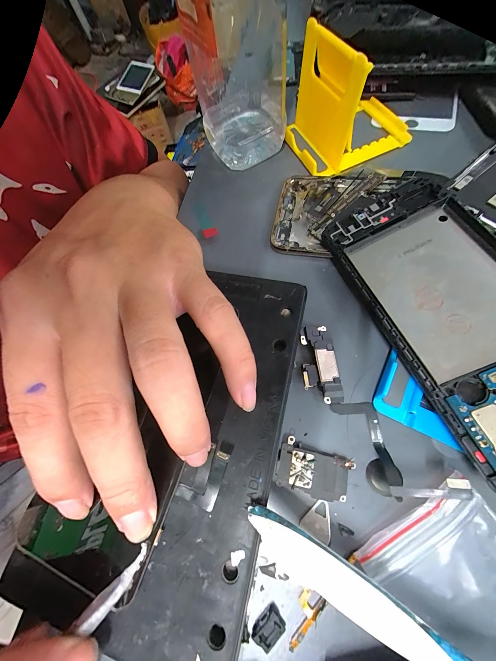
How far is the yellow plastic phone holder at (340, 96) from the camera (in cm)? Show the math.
Edge pixels: (308, 19), (382, 155)
Physical span ≈ 11.4 cm
Span in the image = sqrt((382 - 308)^2 + (155 - 19)^2) = 155 px
Focal length ≈ 240 px
Distance = focal length * physical span / span in the image = 240 * 11.4 / 155 = 17.7 cm
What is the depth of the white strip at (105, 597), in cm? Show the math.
Edge pixels: (147, 545), (71, 633)
Physical span ≈ 4.8 cm
Span in the image = sqrt((147 - 71)^2 + (633 - 545)^2) = 116 px
Distance = focal length * physical span / span in the image = 240 * 4.8 / 116 = 9.9 cm
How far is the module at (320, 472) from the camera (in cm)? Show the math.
Edge pixels: (278, 458), (347, 484)
Physical span ≈ 3.6 cm
Span in the image = sqrt((347 - 278)^2 + (484 - 458)^2) = 74 px
Distance = focal length * physical span / span in the image = 240 * 3.6 / 74 = 11.7 cm
